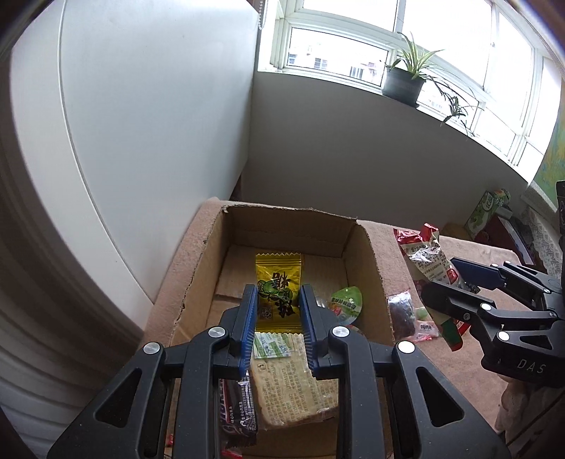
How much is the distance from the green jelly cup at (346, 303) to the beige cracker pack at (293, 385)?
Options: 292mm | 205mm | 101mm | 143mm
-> 101mm
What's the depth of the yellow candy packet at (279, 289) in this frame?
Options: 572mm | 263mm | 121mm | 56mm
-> 121mm
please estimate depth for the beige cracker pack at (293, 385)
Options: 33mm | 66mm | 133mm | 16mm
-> 133mm
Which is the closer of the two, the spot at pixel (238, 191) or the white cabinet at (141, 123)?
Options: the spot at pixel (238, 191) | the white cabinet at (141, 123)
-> the white cabinet at (141, 123)
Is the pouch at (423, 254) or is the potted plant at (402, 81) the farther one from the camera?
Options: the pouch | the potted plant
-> the potted plant
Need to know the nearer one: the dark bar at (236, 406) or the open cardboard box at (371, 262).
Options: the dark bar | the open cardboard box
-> the dark bar
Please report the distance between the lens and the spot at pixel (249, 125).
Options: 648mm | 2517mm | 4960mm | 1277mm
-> 648mm
